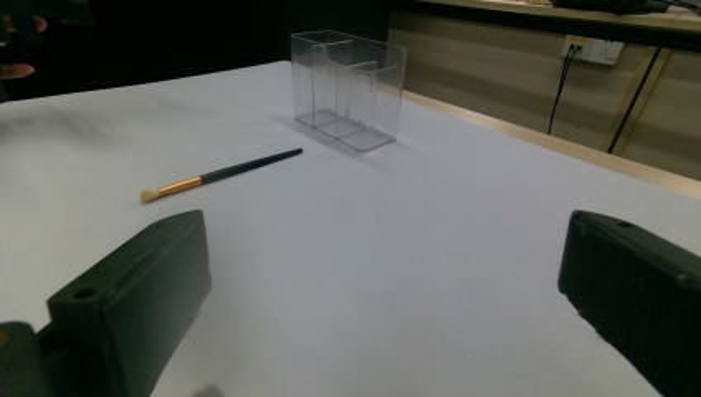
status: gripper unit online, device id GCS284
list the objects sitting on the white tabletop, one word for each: brush, organizer
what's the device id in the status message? it's GCS284
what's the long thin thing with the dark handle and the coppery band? it's a brush, like a makeup or paint brush.
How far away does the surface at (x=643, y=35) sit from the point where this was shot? The surface at (x=643, y=35) has a depth from the camera of 109.7 centimetres.
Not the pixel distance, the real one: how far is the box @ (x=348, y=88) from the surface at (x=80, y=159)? Taking depth into account, the box @ (x=348, y=88) and the surface at (x=80, y=159) are 27.1 centimetres apart.
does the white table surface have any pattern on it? no, it looks plain white with just some soft shadows.
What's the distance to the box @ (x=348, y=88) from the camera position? The distance between the camera and the box @ (x=348, y=88) comes out to 35.9 centimetres.
